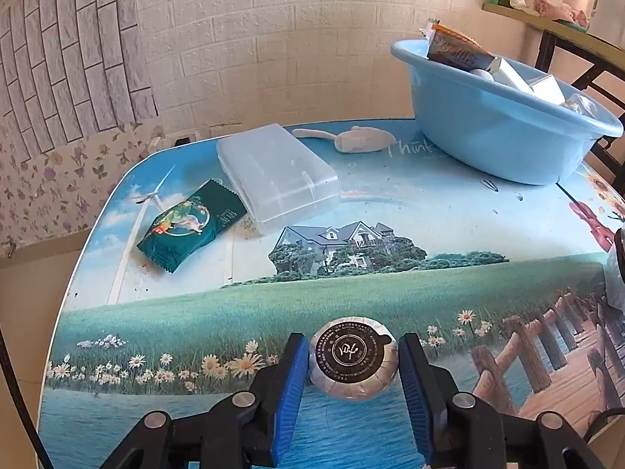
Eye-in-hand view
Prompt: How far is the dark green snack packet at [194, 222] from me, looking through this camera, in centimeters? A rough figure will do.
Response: 19 centimeters

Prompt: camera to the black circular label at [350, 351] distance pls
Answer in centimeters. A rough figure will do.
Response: 12 centimeters

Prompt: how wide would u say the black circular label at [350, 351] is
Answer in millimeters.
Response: 28 millimeters

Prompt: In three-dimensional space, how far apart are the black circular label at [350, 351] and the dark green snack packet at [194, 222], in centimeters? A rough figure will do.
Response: 14 centimeters

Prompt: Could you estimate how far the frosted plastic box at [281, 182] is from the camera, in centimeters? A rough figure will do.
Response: 18 centimeters

